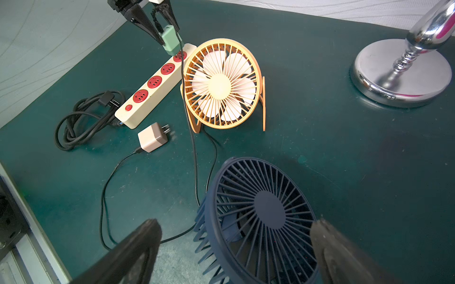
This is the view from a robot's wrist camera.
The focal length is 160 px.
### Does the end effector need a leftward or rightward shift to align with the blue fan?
Right

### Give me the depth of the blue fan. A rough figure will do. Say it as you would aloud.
Six inches

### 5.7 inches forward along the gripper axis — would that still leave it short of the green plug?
Yes

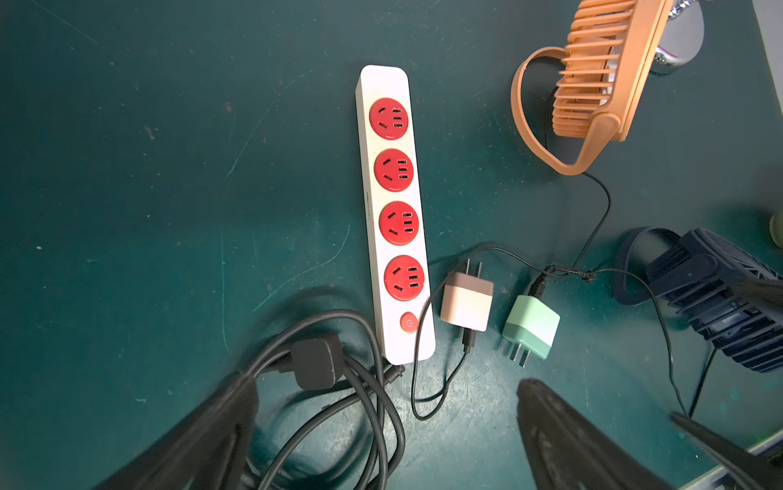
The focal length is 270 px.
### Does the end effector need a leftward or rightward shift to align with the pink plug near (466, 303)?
Right

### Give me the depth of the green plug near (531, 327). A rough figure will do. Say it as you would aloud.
Eleven inches

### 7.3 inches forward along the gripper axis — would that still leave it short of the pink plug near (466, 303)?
No

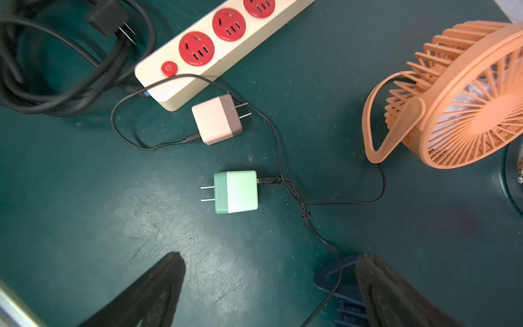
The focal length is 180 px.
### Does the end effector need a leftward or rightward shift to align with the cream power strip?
Left

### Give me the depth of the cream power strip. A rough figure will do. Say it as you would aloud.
Eight inches

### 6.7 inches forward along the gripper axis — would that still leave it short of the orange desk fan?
No

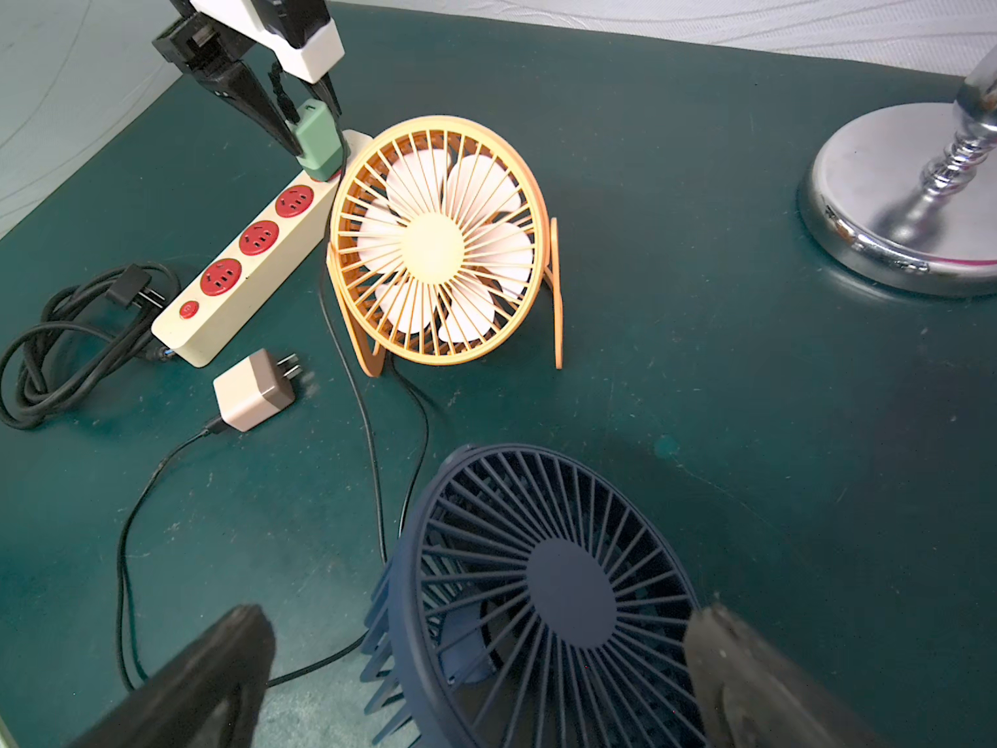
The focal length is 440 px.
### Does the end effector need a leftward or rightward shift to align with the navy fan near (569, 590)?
Right

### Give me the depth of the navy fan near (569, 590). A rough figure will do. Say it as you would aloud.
Six inches

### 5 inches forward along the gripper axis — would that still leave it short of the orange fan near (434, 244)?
Yes

